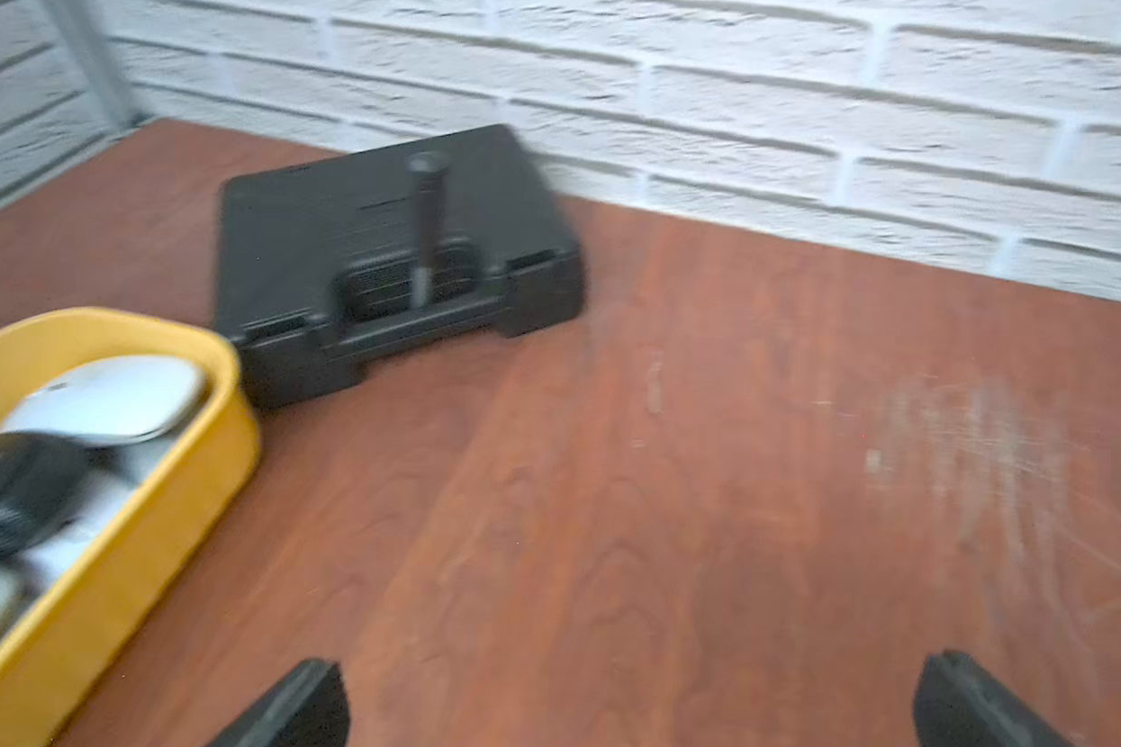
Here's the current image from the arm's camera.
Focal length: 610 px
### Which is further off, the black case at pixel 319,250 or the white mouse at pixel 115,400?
the black case

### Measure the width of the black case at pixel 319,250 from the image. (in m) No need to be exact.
0.22 meters

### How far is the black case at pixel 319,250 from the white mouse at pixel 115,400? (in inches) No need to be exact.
5 inches

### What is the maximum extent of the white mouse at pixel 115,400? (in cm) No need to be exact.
11 centimeters

